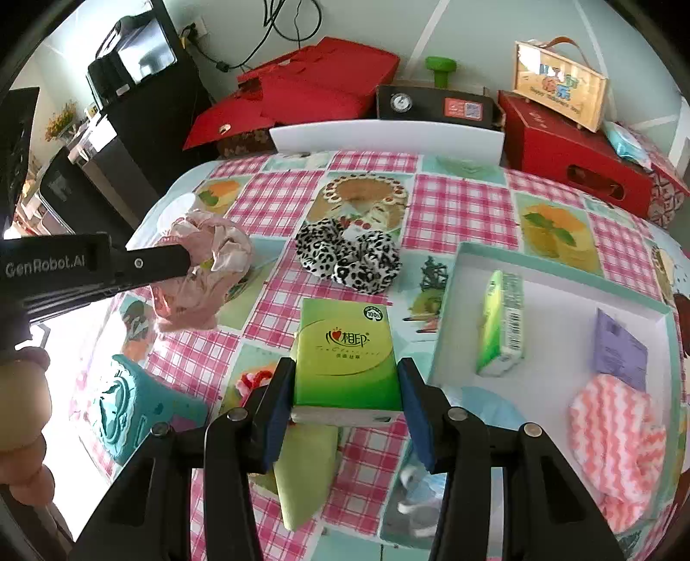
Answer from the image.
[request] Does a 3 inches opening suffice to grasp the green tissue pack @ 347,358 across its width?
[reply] Yes
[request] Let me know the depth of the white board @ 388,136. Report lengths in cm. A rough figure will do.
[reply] 35 centimetres
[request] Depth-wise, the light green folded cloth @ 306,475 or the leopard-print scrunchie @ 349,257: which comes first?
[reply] The light green folded cloth
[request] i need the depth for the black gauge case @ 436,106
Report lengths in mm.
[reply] 292 millimetres
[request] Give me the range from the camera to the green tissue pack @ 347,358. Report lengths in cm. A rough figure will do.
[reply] 11 centimetres
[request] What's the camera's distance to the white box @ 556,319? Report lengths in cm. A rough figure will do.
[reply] 17 centimetres
